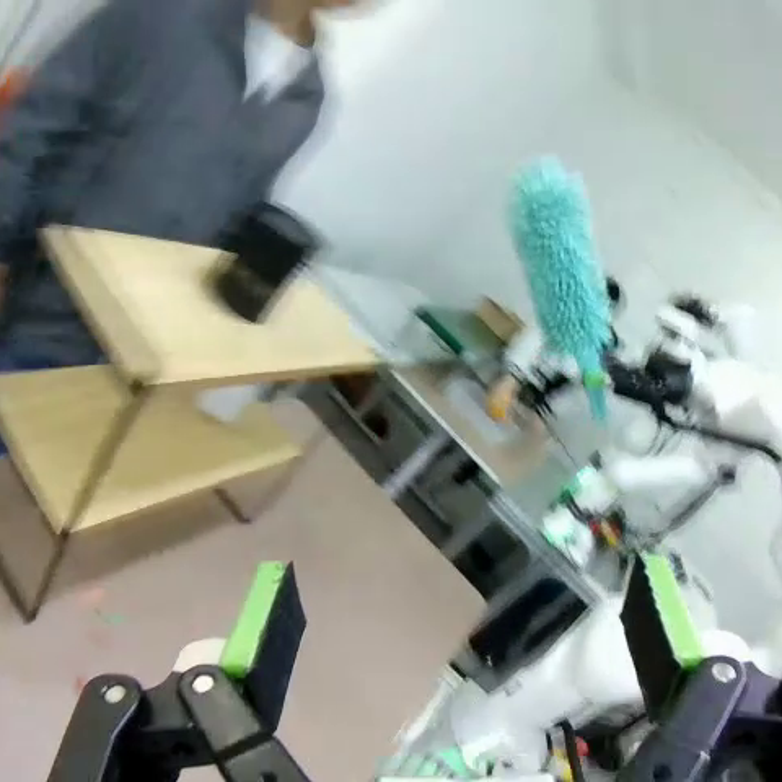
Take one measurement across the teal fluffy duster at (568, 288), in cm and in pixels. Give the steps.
Actual span ~ 9.4 cm
Opposite edges: (532, 296), (601, 282)
Span in pixels = sqrt((601 - 532)**2 + (296 - 282)**2) = 70 px
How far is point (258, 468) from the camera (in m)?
0.734
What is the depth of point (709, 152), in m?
3.391
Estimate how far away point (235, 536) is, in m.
0.864
